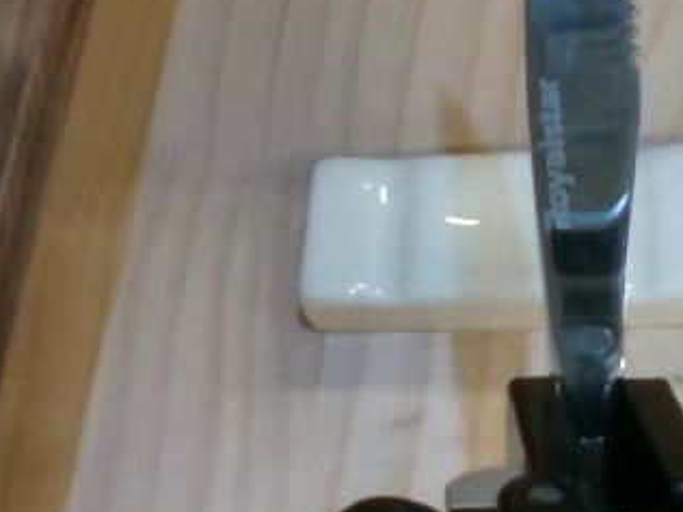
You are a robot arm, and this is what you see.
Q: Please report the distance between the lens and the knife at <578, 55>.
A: Close to 16.0 centimeters.
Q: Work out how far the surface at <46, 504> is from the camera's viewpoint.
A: It's about 34.2 centimeters away.
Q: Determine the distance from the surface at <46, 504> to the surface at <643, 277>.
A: That's roughly 16.2 centimeters.
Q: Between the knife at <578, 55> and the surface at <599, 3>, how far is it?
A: Estimated: 0.7 centimeters.
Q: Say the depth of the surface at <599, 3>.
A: It's roughly 15.7 centimeters from the lens.
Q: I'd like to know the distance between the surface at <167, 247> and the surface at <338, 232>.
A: My estimate is 5.6 centimeters.
